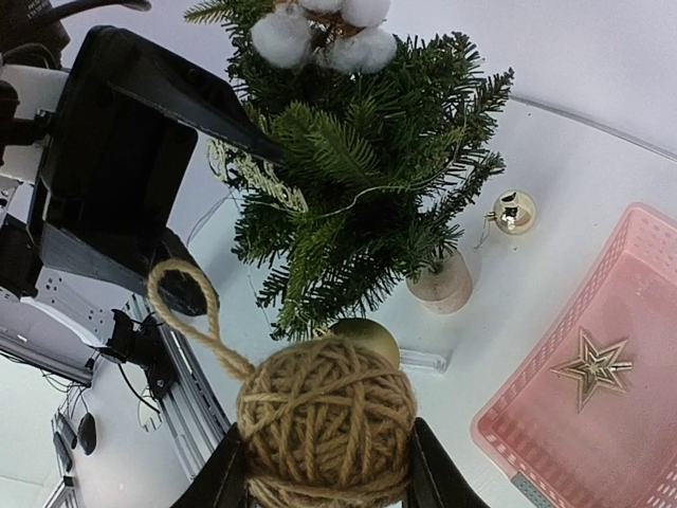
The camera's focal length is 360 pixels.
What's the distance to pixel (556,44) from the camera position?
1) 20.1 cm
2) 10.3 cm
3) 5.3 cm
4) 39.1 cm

4

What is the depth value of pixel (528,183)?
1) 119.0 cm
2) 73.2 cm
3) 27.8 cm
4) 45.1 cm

4

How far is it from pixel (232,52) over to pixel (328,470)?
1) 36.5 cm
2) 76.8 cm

2

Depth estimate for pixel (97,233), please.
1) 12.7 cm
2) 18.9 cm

1

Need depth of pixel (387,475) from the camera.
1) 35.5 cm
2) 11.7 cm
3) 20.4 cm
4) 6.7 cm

4

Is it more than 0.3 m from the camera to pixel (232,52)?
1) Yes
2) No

1

